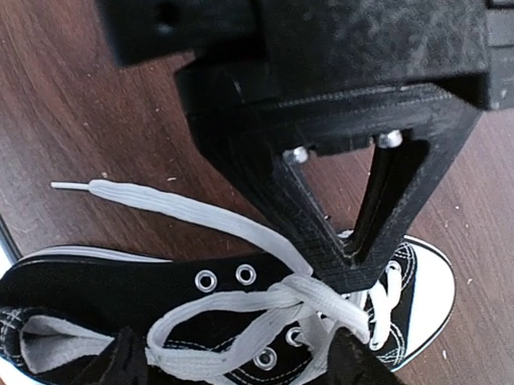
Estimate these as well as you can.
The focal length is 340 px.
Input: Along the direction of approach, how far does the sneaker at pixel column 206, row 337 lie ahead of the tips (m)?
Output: 0.019 meters
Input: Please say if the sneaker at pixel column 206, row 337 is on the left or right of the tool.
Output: left
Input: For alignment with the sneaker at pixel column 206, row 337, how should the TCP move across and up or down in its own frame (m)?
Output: left: 0.011 meters; down: 0.020 meters
